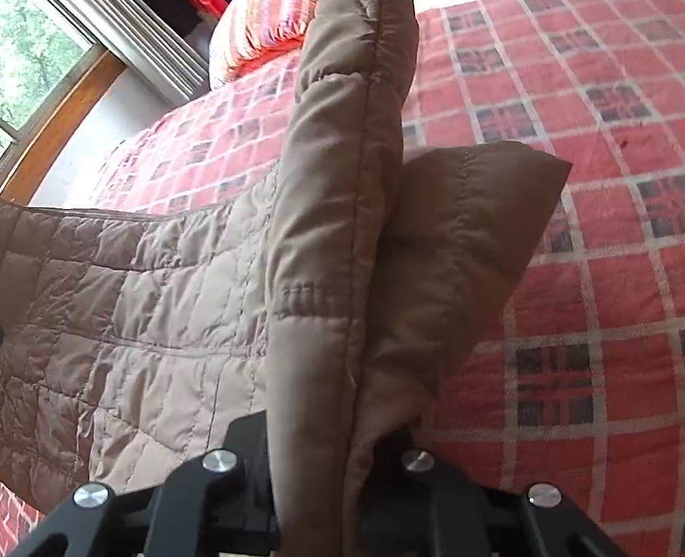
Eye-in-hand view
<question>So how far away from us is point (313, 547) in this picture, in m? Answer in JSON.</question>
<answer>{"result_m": 0.069}</answer>
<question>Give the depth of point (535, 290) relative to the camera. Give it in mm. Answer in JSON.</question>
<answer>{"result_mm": 206}</answer>
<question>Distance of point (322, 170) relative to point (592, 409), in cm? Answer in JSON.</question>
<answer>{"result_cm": 16.3}</answer>
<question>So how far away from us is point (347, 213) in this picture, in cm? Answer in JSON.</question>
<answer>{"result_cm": 8.9}</answer>
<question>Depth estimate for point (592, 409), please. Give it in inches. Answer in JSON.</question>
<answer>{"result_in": 6.4}</answer>
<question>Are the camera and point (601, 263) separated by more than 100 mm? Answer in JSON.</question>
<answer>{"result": true}</answer>
